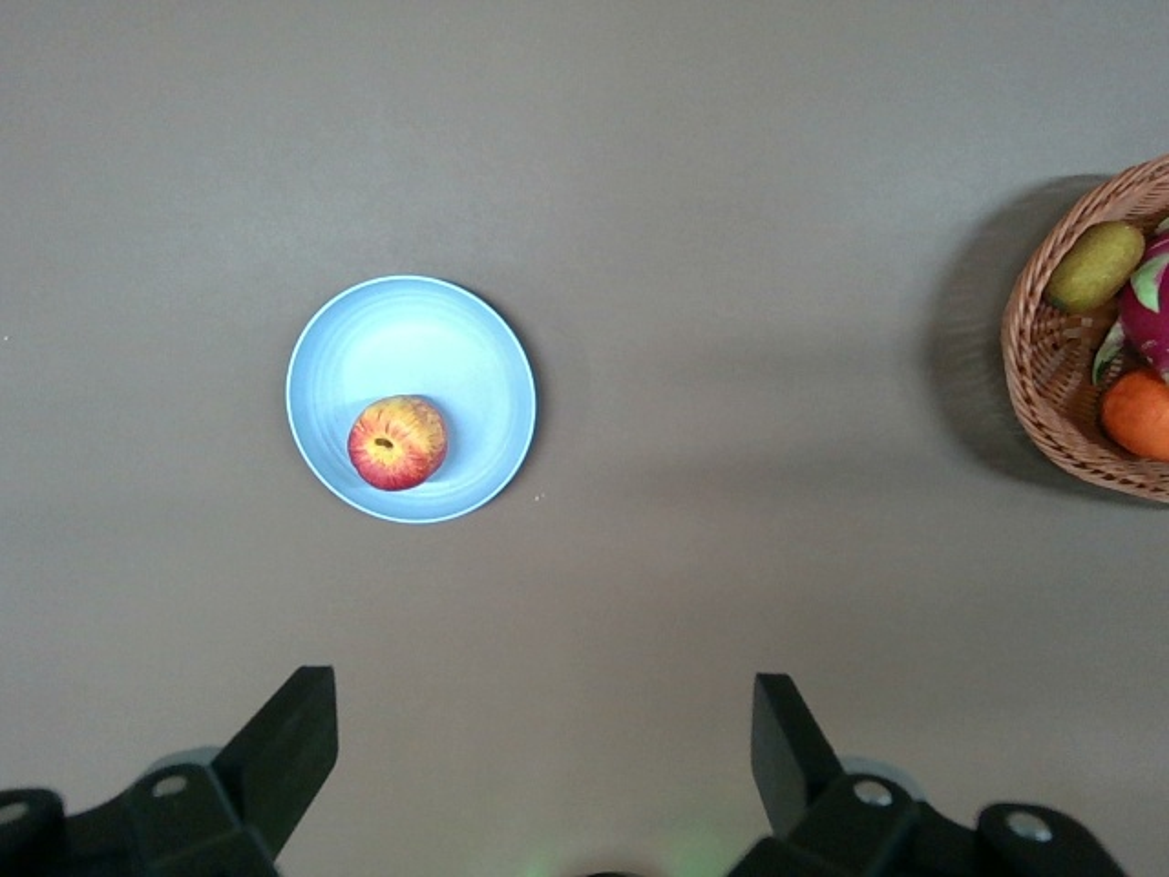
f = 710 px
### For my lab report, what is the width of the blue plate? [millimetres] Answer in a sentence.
I'd put it at 198 millimeters.

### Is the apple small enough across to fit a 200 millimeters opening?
Yes.

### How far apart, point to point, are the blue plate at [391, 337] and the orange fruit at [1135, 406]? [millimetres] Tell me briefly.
Straight line: 572 millimeters.

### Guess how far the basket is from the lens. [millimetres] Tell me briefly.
564 millimeters or so.

